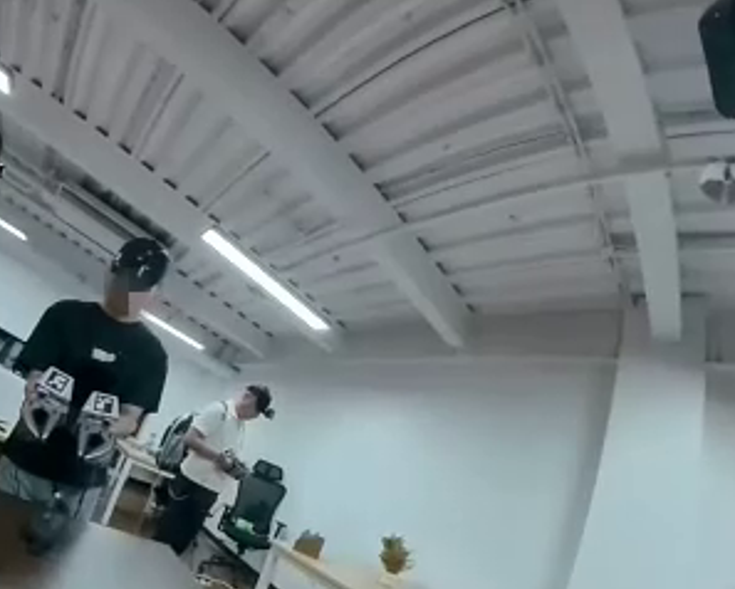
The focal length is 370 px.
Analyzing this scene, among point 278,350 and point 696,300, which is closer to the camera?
point 696,300

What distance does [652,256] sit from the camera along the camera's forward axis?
1635mm

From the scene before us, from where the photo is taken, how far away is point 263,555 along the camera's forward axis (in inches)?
119.24

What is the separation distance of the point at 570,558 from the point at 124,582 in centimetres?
229.4

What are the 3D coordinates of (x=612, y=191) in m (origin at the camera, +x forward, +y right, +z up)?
(1.905, 1.294, 0.631)

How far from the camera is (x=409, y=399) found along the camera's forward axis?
3199mm

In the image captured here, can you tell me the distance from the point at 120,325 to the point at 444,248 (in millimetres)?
2196

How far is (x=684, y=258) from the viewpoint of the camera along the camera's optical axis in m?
1.92

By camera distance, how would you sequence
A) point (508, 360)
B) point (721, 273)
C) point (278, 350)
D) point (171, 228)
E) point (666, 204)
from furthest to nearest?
point (278, 350)
point (171, 228)
point (508, 360)
point (721, 273)
point (666, 204)

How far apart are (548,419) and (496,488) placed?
61.4cm

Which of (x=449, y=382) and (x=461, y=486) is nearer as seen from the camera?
(x=461, y=486)

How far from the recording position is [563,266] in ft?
8.04

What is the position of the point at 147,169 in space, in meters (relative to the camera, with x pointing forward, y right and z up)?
(3.235, -1.913, 1.204)

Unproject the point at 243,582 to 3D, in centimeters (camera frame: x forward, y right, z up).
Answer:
(260.0, -118.1, -249.5)

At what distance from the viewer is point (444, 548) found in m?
2.17

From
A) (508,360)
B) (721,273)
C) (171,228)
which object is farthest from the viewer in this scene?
(171,228)

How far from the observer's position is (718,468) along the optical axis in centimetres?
146.2

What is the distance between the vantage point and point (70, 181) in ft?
11.51

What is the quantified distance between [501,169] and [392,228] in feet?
2.24

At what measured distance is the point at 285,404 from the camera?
426.3 centimetres

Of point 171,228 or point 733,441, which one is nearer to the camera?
point 733,441

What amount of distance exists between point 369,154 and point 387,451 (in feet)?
7.50

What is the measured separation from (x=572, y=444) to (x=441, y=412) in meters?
1.09
